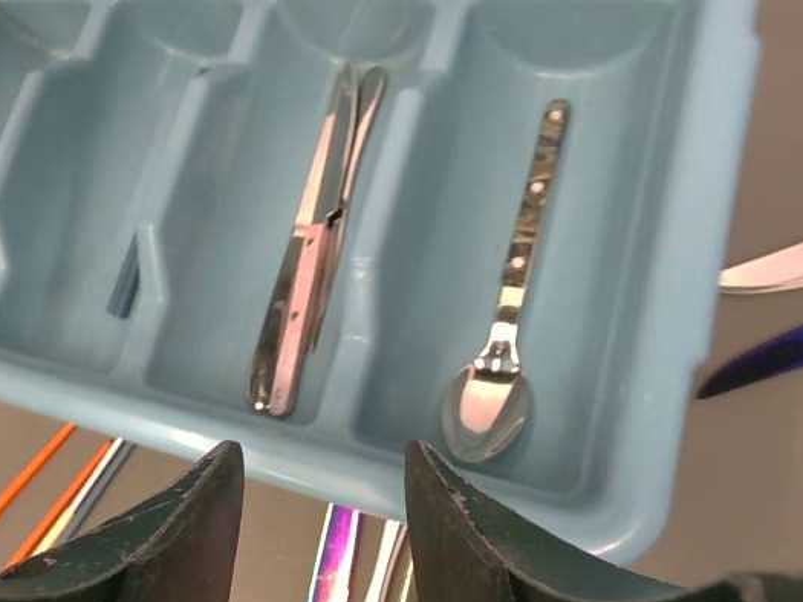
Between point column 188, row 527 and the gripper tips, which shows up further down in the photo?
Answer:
Point column 188, row 527 is further down in the photo.
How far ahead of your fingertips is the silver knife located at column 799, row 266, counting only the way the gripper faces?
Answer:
Estimated 14.4 centimeters.
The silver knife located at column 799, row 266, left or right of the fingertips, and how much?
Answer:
22.9 centimeters to the right or so.
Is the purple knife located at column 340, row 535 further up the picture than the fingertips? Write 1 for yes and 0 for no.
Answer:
0.
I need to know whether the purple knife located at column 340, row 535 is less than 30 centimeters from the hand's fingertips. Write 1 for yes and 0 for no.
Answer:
1
